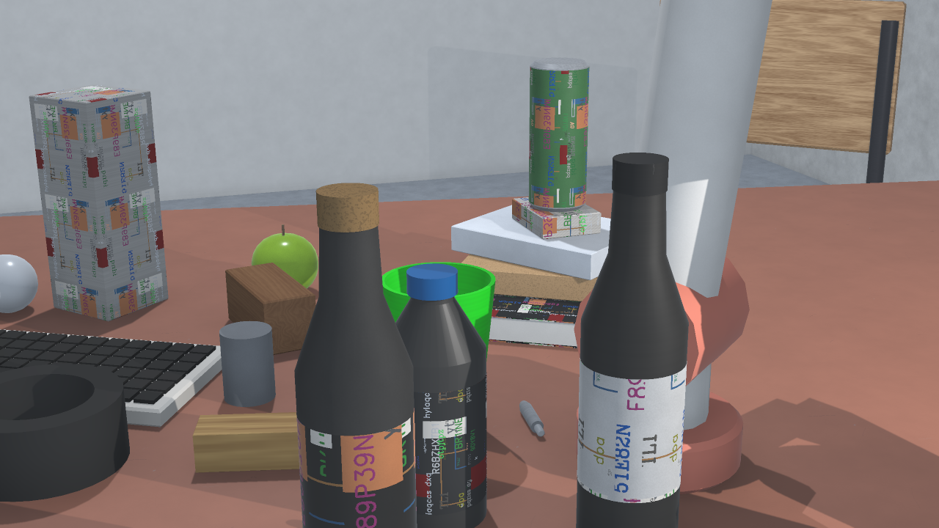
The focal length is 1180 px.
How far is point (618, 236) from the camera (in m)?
0.636
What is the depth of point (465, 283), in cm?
84.5
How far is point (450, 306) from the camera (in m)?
0.684
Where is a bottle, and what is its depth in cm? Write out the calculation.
Position in the image: (632, 363)
Endpoints: (580, 339), (687, 342)
Span in pixels = sqrt((687 - 580)**2 + (342 - 339)**2) = 107 px
Physical span ~ 5.9 cm
Distance = focal length * physical span / span in pixels = 1180 * 5.9 / 107 = 65.1 cm
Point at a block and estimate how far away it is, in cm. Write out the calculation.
Position in the image: (246, 442)
Endpoints: (244, 413), (246, 470)
Span in pixels = sqrt((246 - 244)**2 + (470 - 413)**2) = 57 px
Physical span ~ 3.9 cm
Distance = focal length * physical span / span in pixels = 1180 * 3.9 / 57 = 80.7 cm
